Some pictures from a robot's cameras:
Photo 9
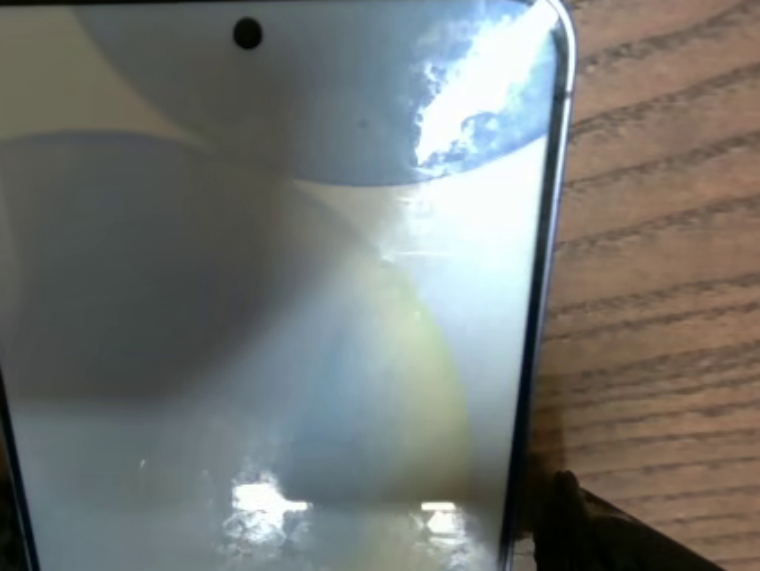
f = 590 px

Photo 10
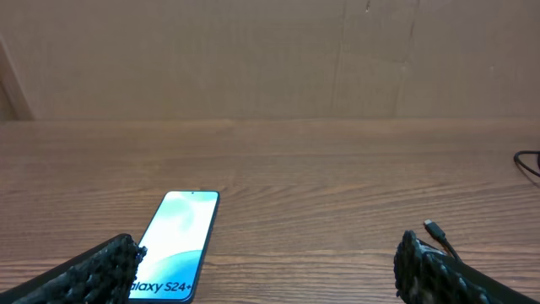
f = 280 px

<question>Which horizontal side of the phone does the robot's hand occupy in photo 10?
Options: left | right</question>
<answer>right</answer>
